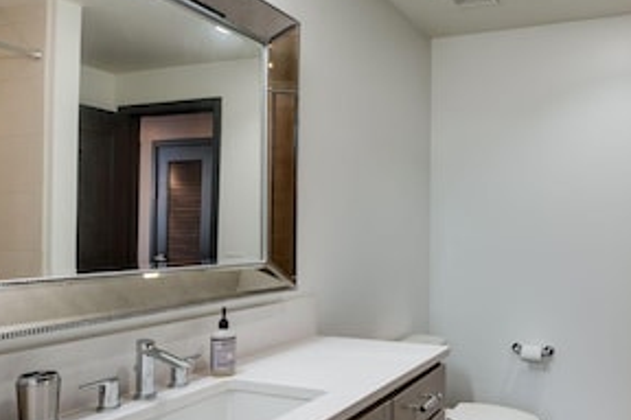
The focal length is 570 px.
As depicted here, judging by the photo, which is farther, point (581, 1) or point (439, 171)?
point (439, 171)

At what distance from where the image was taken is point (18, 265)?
1.34 m

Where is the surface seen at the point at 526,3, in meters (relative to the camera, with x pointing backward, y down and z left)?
(-2.79, -1.07, -1.10)

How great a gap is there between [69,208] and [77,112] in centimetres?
23

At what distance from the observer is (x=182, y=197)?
177 cm

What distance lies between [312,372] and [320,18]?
1.42 metres

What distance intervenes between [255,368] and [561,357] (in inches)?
77.8

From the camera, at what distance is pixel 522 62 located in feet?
10.3

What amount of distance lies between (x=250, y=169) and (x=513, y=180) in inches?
69.8

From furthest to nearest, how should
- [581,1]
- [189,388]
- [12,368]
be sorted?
[581,1] → [189,388] → [12,368]

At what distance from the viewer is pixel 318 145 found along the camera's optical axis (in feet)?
7.63

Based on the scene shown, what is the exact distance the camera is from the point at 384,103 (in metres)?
2.86

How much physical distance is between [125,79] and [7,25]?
30cm

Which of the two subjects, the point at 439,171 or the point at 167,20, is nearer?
the point at 167,20

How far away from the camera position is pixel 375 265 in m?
2.74

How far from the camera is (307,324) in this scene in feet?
7.26

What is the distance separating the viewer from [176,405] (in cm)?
146

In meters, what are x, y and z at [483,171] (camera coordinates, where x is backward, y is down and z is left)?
(-3.23, -0.22, -1.01)

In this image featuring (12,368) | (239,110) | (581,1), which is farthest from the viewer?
(581,1)

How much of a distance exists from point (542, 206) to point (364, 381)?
1.96 meters

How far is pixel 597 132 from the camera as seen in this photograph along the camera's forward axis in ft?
9.42

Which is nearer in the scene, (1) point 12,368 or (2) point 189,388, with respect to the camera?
(1) point 12,368

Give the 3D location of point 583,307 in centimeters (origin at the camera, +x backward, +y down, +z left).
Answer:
(-287, 54, -149)
